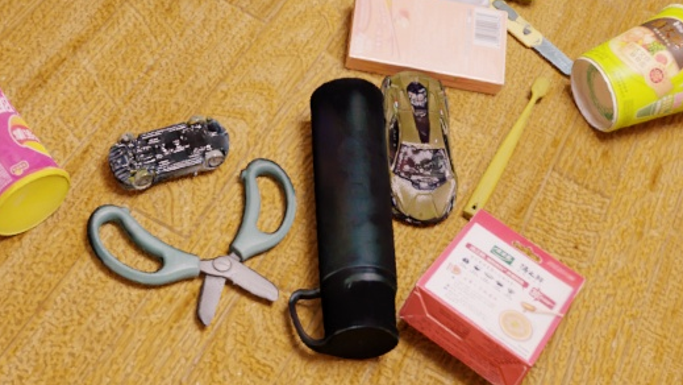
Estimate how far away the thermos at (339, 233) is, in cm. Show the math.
Edges: (336, 79), (345, 358)
Actual size parallel to the image plane ≈ 23.8 cm
Size in the image = √((345 - 336)² + (358 - 79)²) = 279 px
Focal length ≈ 1210 px
Depth = focal length · actual size / size in the image = 1210 · 23.8 / 279 = 103.2 cm
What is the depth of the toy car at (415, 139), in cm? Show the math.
Edges: (414, 71), (427, 225)
Actual size parallel to the image plane ≈ 14.2 cm
Size in the image = √((427 - 414)² + (225 - 71)²) = 155 px
Depth = focal length · actual size / size in the image = 1210 · 14.2 / 155 = 110.9 cm
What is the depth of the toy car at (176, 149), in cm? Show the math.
Edges: (109, 167), (228, 137)
Actual size parallel to the image plane ≈ 10.7 cm
Size in the image = √((228 - 109)² + (167 - 137)²) = 123 px
Depth = focal length · actual size / size in the image = 1210 · 10.7 / 123 = 105.3 cm
